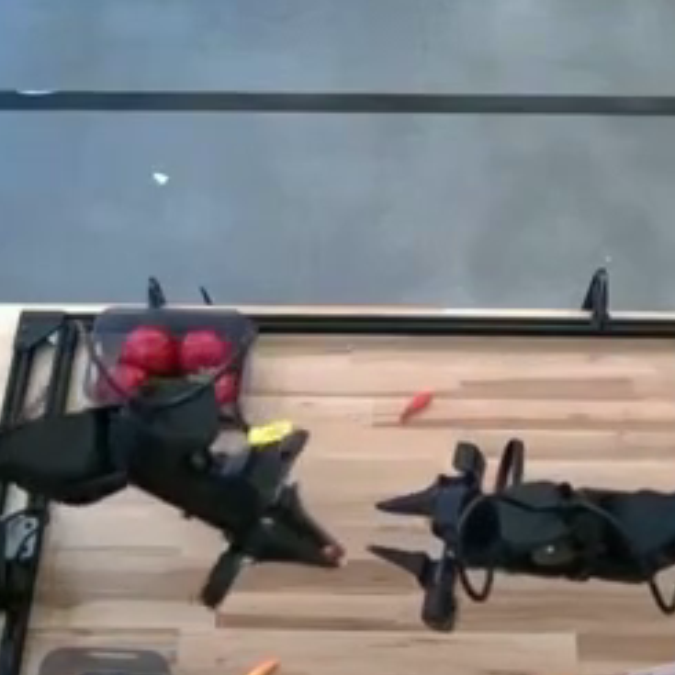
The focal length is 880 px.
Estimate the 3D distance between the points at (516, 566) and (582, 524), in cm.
9.5
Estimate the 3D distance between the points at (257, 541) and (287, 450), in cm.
9.2
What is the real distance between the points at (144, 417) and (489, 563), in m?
0.34
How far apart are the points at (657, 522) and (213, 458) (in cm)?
39.4
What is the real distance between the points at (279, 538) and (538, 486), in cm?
23.0
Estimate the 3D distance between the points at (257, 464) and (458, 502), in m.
0.18
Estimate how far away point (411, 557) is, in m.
0.85
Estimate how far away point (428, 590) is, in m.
0.81
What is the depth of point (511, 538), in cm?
81.1
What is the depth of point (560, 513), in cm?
73.3
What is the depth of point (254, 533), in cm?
77.0
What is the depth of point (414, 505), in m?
0.87
